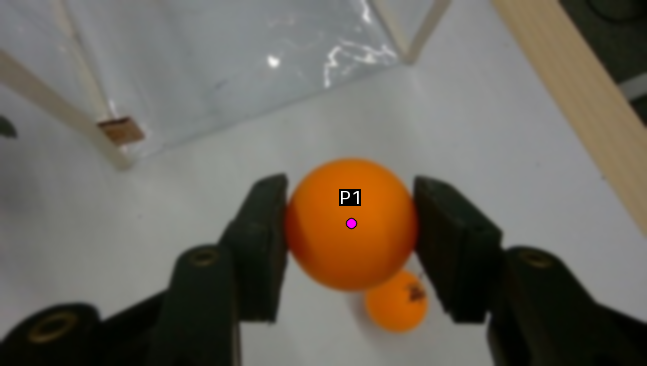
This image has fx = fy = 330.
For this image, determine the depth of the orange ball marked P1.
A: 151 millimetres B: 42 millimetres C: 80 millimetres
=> C
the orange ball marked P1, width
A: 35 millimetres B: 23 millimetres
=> A
